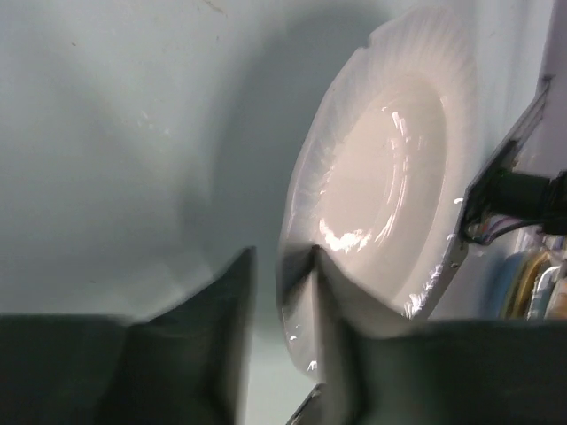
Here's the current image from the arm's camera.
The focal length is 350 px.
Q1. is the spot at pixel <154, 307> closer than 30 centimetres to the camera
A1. Yes

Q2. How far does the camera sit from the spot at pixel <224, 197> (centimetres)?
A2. About 14.3 centimetres

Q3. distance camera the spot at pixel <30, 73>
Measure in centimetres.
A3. About 8.9 centimetres

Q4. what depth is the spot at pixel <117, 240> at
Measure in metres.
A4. About 0.116 metres

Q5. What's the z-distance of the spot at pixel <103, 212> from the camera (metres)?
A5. About 0.110 metres

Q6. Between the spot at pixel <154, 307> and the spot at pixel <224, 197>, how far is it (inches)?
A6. About 2.0 inches

